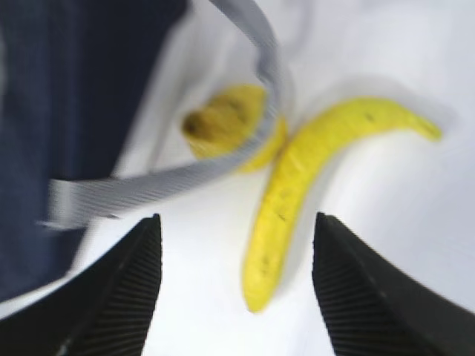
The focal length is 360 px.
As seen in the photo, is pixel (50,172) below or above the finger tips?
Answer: above
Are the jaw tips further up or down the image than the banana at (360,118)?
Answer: down
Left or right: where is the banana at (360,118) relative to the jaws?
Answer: right
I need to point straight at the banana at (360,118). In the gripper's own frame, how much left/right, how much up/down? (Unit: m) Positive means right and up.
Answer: (0.11, -0.02)
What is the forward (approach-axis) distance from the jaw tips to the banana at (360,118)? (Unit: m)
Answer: 0.20
